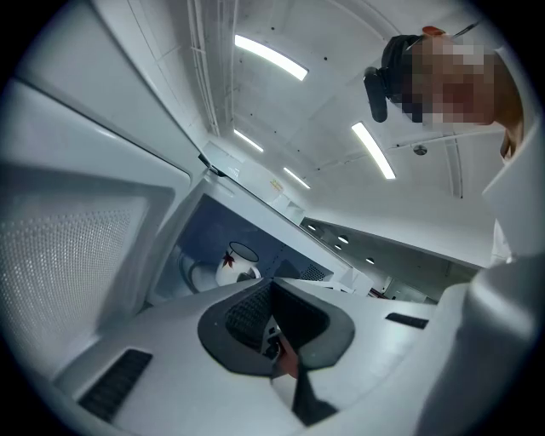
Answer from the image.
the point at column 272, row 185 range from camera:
0.22 m.
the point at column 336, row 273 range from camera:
0.24 m.
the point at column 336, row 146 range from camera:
3.12 m.
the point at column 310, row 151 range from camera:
3.99 m.
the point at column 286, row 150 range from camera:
4.76 m.
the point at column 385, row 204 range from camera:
2.79 m.
